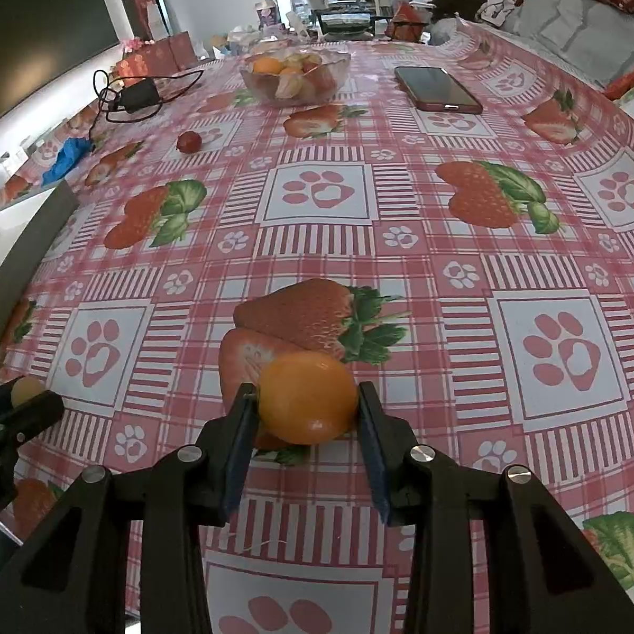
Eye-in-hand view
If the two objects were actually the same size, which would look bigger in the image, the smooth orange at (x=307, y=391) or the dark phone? the smooth orange
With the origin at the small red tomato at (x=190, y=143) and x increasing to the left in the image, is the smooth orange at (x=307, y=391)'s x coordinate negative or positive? negative
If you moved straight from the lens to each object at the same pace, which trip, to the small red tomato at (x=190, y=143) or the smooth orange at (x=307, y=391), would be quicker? the smooth orange
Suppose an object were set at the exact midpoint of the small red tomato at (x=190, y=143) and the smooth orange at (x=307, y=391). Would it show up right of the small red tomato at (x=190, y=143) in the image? yes
